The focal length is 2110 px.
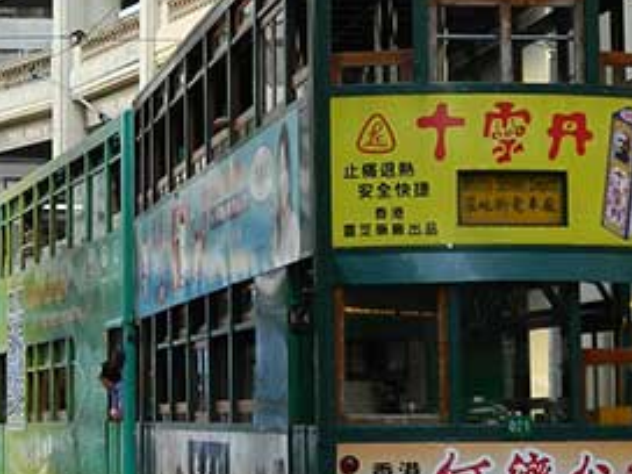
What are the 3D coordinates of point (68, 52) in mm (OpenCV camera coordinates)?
(-5305, -3974, 45017)

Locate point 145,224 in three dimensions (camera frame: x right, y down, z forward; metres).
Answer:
(-1.40, -0.11, 17.31)

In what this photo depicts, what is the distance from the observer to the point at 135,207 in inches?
705

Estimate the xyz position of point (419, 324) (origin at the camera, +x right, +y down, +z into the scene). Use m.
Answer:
(0.54, 0.46, 11.20)

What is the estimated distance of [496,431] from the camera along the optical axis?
11.0m

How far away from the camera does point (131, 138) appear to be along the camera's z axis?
18190mm

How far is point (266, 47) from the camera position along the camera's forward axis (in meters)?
12.7

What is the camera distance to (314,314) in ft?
36.7

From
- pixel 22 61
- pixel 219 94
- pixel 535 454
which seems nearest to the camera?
pixel 535 454

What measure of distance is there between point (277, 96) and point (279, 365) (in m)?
1.57

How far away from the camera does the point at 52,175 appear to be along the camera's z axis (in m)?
21.9

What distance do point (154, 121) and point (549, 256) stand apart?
6.49 metres

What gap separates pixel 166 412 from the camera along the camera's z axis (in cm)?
1633

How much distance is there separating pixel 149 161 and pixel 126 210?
1043mm

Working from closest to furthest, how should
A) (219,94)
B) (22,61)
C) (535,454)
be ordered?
(535,454), (219,94), (22,61)

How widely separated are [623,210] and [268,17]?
260 cm

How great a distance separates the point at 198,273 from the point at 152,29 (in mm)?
26288

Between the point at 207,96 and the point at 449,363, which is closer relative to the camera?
the point at 449,363

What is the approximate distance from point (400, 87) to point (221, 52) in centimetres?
305

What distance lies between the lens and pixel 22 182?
23965 millimetres

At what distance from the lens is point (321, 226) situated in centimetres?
1114

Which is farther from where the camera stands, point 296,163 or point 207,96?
point 207,96

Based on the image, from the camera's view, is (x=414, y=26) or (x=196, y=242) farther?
(x=196, y=242)
